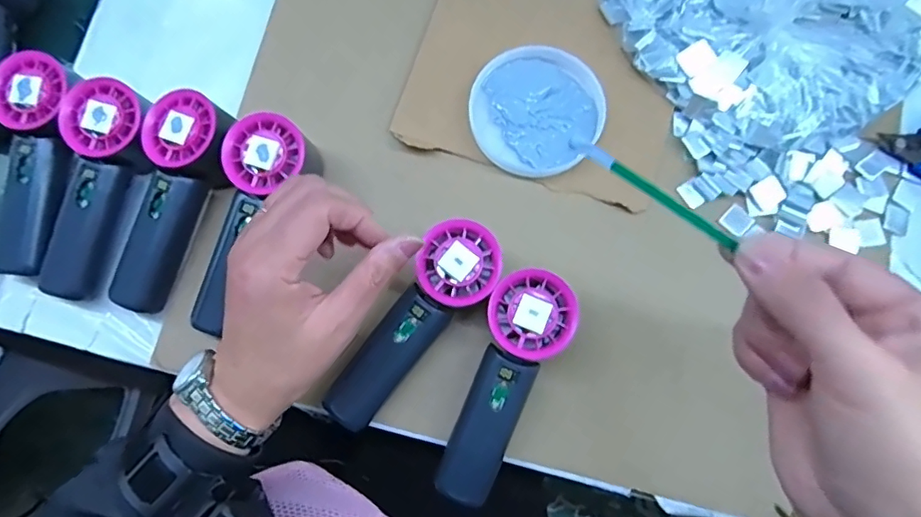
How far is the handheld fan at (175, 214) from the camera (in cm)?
39.4
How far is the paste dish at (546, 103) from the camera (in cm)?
41.8
